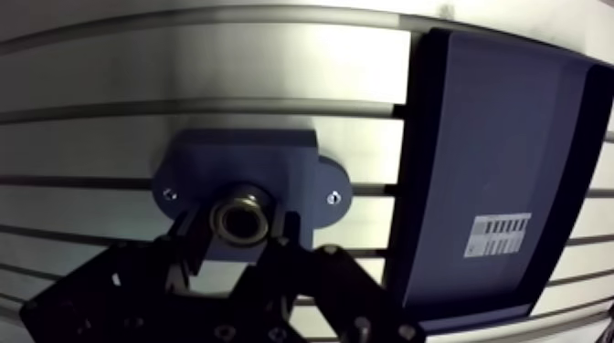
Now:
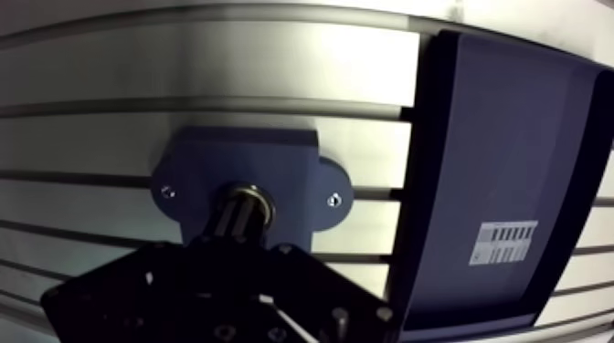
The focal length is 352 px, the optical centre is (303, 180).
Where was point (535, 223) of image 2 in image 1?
[529, 215]
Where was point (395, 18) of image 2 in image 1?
[386, 17]
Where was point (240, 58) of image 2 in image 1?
[235, 60]
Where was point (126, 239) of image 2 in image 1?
[126, 240]
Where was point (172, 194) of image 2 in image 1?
[173, 196]
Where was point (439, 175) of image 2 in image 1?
[432, 171]
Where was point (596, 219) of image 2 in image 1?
[590, 210]
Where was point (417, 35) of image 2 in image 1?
[408, 33]
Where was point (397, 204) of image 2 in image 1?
[392, 199]
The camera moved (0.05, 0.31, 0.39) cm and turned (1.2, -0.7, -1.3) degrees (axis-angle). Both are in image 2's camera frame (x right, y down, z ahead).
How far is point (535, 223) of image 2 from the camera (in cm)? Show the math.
In image 1: (529, 215)
Lens distortion: too large to triangulate
Estimated depth: about 20.7 cm
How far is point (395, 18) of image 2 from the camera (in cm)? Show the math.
In image 1: (386, 17)
Lens distortion: too large to triangulate
Estimated depth: about 16.7 cm
